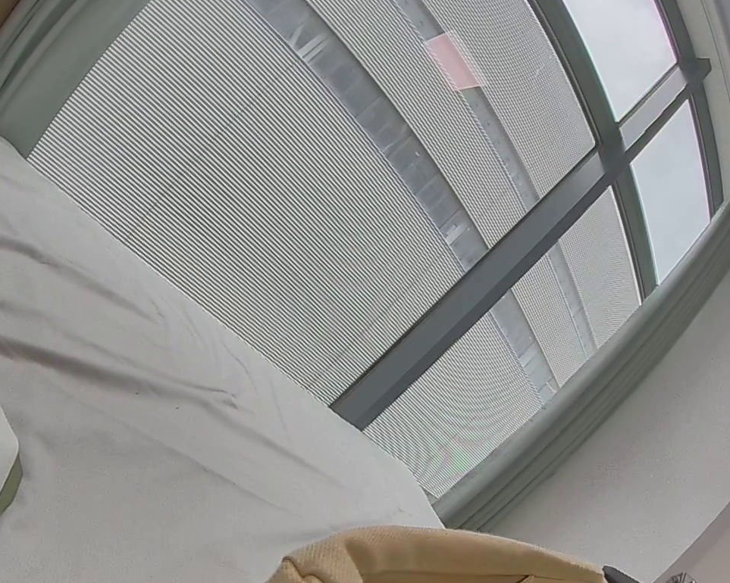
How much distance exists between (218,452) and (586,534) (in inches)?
73.90

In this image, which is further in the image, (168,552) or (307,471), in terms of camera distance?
(307,471)

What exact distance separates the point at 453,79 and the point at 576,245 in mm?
849

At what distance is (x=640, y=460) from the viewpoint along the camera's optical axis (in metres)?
1.628

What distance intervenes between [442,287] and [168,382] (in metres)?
1.185

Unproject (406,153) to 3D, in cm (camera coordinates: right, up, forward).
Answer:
(14.0, 45.7, 131.0)

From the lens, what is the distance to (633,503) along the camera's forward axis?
4.943ft

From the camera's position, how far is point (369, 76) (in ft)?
3.885

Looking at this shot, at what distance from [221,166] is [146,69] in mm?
338

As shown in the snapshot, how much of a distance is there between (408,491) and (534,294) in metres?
0.938

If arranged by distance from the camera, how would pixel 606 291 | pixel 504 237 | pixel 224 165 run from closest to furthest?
pixel 224 165
pixel 504 237
pixel 606 291

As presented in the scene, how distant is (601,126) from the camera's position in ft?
5.258

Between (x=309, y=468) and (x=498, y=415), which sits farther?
(x=498, y=415)

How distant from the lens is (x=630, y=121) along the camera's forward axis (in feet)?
5.402

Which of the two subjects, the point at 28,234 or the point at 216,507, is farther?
the point at 28,234

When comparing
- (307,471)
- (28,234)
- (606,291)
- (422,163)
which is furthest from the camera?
(606,291)

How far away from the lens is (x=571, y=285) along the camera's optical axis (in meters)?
1.683

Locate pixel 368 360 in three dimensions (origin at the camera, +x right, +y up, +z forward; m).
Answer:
(0.014, -0.259, 1.496)

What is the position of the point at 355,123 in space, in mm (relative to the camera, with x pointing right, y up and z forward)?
(-20, 519, 1210)

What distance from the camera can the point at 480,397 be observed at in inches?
64.10

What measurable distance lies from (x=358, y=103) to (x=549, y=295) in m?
1.079

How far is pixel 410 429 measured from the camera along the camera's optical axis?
152.7 cm

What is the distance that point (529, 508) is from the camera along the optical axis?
5.713ft
